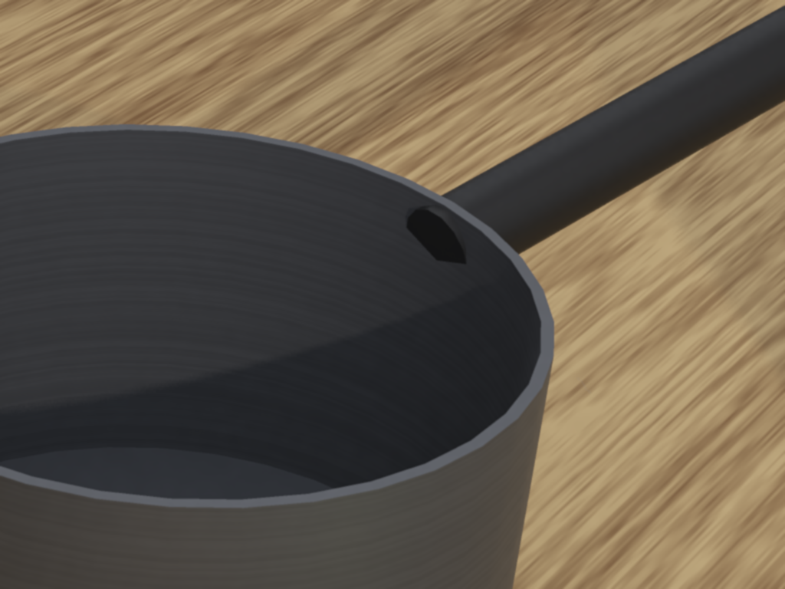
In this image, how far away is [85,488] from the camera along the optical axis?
0.637 meters

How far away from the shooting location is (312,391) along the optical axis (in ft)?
2.640

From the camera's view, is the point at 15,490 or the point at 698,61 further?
the point at 698,61

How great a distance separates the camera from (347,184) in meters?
0.776

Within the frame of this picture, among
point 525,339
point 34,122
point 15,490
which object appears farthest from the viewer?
point 34,122

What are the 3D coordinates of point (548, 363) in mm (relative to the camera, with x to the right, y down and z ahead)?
(34, 15, 698)

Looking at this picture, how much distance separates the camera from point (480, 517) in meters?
0.680

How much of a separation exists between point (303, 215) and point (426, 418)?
59 millimetres

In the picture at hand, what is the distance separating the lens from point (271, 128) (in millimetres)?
997

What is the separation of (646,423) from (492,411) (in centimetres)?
11.9

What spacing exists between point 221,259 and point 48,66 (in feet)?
0.799

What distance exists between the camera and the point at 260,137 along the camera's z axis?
0.780 m

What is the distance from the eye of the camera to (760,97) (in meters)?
0.811

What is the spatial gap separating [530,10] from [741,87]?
0.974ft

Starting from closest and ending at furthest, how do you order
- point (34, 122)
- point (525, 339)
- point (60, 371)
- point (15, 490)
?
point (15, 490) → point (525, 339) → point (60, 371) → point (34, 122)

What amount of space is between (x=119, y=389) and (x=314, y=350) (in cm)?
5.3

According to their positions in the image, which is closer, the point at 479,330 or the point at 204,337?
the point at 479,330

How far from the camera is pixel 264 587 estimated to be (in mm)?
649

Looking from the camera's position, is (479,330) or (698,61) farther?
(698,61)

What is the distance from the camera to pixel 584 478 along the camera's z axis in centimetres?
83.7

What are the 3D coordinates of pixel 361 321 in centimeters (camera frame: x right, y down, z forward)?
(-0.8, 0.7, 78.9)

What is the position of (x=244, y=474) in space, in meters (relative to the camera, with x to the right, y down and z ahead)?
(-0.038, 0.046, 0.815)

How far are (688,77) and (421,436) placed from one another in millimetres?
114
